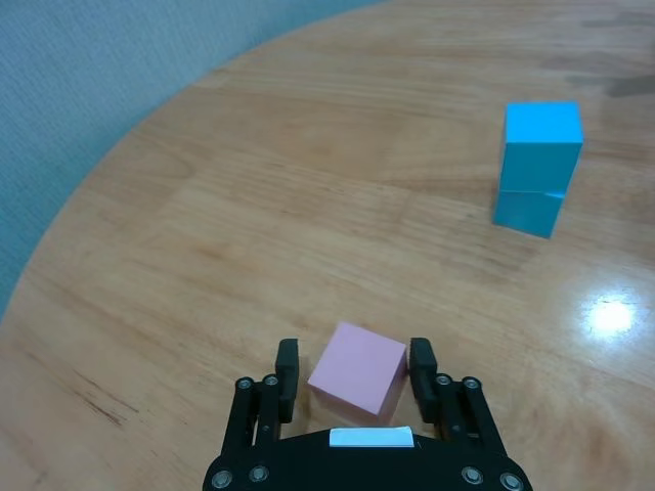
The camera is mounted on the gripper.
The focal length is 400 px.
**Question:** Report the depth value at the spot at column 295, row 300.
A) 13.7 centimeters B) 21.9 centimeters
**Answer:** B) 21.9 centimeters

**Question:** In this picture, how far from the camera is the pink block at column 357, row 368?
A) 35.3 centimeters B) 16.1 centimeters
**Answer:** B) 16.1 centimeters

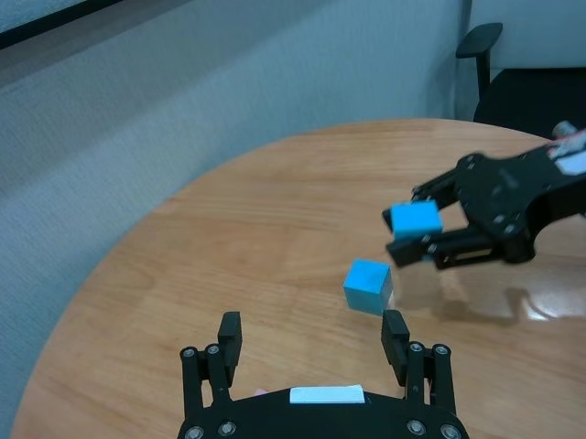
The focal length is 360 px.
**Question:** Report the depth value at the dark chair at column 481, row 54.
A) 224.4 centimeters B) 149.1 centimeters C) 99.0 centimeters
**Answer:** C) 99.0 centimeters

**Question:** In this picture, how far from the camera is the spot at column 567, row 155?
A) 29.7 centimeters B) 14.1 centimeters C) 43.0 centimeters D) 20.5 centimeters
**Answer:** D) 20.5 centimeters

